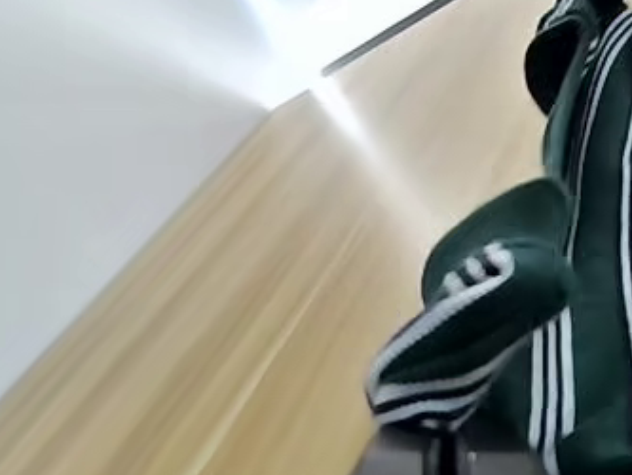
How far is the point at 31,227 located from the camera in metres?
0.778

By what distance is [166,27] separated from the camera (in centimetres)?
96.5

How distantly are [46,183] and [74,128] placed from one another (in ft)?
0.278

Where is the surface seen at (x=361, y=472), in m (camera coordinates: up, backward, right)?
(-0.030, -0.071, 0.005)

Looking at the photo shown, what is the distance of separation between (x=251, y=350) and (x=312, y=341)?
0.066 meters

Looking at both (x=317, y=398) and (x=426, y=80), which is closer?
(x=317, y=398)

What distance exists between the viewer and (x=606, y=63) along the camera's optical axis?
207 millimetres

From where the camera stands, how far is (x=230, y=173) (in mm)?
912

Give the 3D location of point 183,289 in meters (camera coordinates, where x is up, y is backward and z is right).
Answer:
(-0.058, -0.648, -0.136)

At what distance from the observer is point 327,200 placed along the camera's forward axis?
1.913 feet

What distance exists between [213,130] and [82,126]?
0.190m

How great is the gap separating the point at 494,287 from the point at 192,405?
1.269 ft

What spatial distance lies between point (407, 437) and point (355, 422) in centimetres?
23.0

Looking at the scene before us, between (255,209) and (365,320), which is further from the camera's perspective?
(255,209)

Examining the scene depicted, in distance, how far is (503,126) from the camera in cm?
45.4

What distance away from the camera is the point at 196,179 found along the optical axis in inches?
36.91

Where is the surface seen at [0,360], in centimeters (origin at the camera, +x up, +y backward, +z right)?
(-14.3, -72.1, -34.7)

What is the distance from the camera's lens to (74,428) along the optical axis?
0.537 metres

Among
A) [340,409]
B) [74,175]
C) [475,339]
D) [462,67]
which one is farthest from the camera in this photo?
[74,175]

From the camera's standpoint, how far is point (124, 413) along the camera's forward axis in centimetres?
49.5

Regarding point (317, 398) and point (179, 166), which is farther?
point (179, 166)

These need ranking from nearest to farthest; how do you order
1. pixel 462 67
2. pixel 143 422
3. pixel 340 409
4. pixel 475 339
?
pixel 475 339 < pixel 340 409 < pixel 143 422 < pixel 462 67

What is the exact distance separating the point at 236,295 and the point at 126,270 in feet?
1.128
